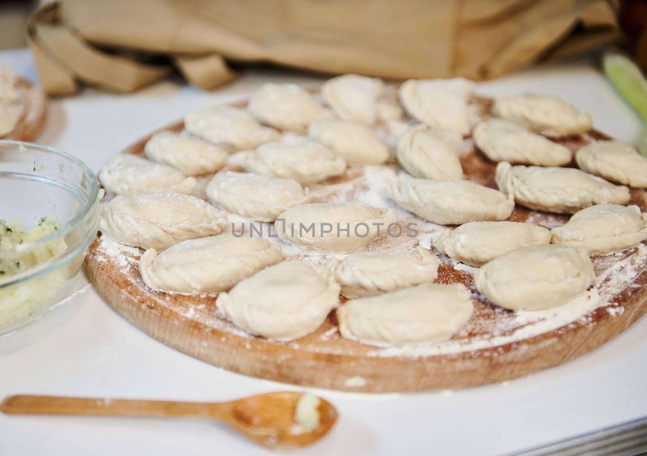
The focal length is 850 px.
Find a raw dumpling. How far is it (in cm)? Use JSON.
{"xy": [206, 263], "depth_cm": 49.3}
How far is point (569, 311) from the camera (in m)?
0.488
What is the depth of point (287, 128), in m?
0.664
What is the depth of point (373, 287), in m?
0.490
